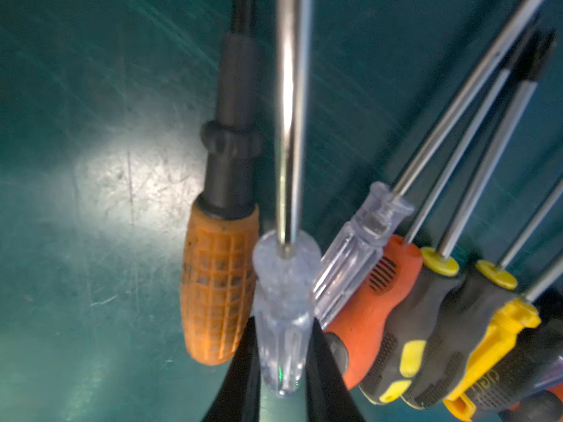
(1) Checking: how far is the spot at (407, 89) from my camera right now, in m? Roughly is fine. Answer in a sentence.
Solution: In camera coordinates, the spot at (407, 89) has a depth of 0.07 m.
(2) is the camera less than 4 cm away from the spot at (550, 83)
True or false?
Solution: false
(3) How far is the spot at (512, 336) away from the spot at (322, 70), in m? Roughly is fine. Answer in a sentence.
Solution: The estimated distance from the spot at (322, 70) to the spot at (512, 336) is 0.14 m.
